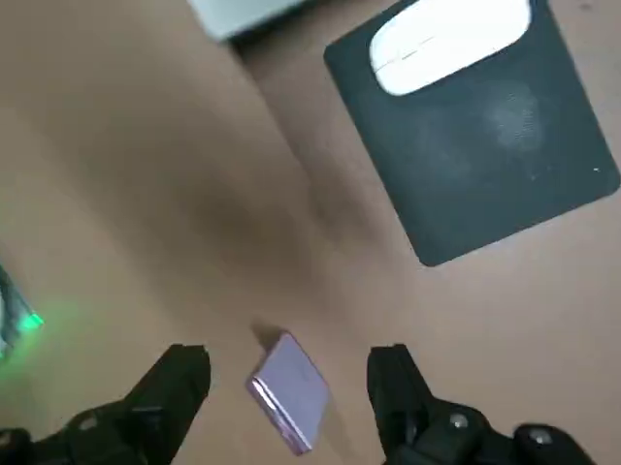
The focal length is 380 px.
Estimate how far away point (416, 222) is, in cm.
32.3
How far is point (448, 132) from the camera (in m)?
0.303
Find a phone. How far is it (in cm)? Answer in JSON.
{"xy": [291, 390], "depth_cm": 31.4}
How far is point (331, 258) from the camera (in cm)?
34.6
